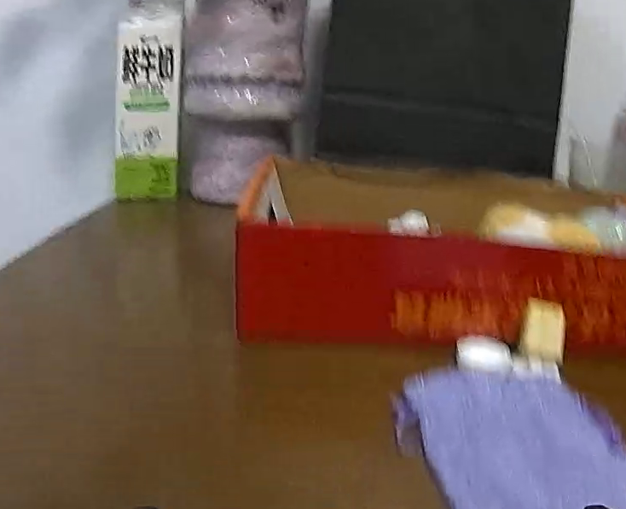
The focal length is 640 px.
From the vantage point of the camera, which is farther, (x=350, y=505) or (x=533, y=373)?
(x=533, y=373)

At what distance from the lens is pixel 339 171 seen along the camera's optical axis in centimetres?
55.4

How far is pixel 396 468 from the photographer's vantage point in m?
0.250

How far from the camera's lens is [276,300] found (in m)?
0.350

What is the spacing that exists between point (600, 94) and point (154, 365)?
644mm

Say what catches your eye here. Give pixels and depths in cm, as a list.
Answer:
- brown wooden counter [54,399]: 29.1 cm
- green-and-white milk carton [147,112]: 69.1 cm
- black paper bag [447,48]: 63.3 cm

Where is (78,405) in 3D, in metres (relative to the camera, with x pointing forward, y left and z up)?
(0.287, 0.115, -0.069)

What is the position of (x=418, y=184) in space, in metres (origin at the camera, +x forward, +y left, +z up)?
(0.555, -0.091, 0.063)

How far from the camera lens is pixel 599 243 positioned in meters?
0.469

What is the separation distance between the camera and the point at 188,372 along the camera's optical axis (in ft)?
1.061

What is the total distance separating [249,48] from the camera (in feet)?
2.095

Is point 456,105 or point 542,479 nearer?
point 542,479

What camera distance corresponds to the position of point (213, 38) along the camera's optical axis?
0.643 m

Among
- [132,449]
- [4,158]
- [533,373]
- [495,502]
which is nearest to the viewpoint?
[495,502]

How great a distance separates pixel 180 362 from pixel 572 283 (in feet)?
0.731

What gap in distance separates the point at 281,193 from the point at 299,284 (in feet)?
0.728

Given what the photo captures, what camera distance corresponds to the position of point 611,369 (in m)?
0.346

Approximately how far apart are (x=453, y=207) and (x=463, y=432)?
32.3cm
